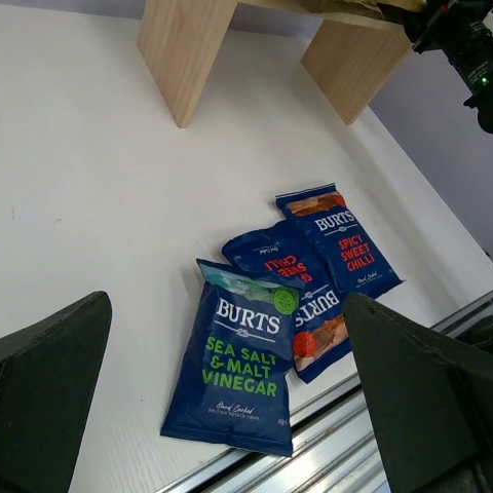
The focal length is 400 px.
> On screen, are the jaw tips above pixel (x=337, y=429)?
yes
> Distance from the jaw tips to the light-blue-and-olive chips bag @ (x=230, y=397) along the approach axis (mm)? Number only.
61
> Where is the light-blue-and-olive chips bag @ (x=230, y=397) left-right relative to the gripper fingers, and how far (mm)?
left: 4
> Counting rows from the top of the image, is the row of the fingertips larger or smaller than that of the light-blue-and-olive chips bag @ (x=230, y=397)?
smaller
